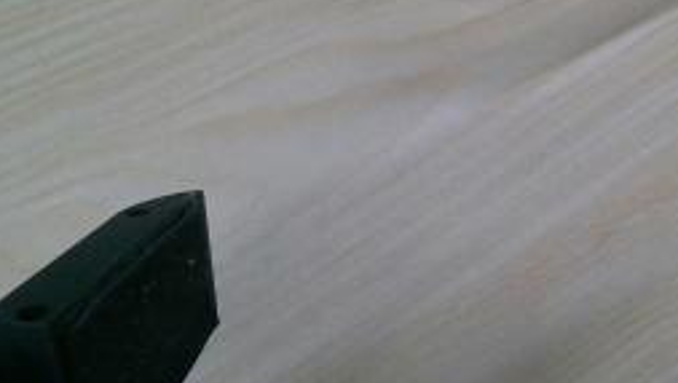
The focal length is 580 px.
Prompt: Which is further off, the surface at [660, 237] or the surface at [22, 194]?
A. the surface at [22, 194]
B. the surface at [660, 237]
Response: A.

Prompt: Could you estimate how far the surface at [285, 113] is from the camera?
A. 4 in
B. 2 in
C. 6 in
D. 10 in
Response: C.

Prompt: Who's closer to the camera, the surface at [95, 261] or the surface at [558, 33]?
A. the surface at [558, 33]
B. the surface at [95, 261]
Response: B.

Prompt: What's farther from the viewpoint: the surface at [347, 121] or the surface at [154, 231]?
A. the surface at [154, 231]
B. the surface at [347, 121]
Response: B.

